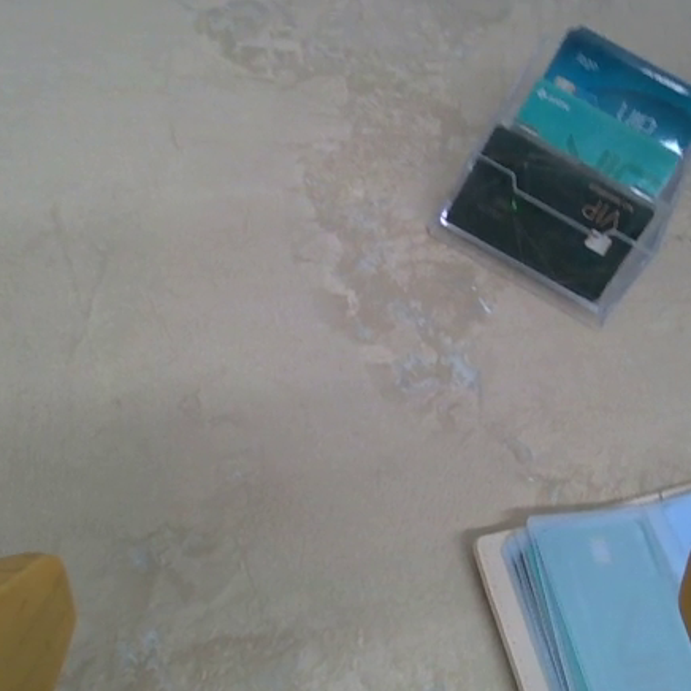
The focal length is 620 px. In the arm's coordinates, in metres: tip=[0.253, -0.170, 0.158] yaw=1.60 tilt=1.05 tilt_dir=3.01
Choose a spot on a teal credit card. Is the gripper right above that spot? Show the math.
Teal credit card: pixel (558, 118)
Going straight down, the gripper lands at: (256, 669)
Error right in the image ≈ 0.127 m
Error up in the image ≈ 0.258 m
Image right, in the arm's axes = (cos(yaw), sin(yaw)) = (cos(1.60), sin(1.60)) = (-0.029, 1.000)
Image up, in the arm's axes = (-sin(yaw), cos(yaw)) = (-1.000, -0.029)
Move = error right × image right + error up × image up = 0.127 × (-0.029, 1.000) + 0.258 × (-1.000, -0.029) = (-0.262, 0.120) m
Target = tip + move = (0.253, -0.170) + (-0.262, 0.120) = (-0.009, -0.050) m
Length of the move = √((-0.262)² + 0.120²) = 0.288 m
Lined up (within 0.02 m)? 0.288 ≥ 0.02, so no
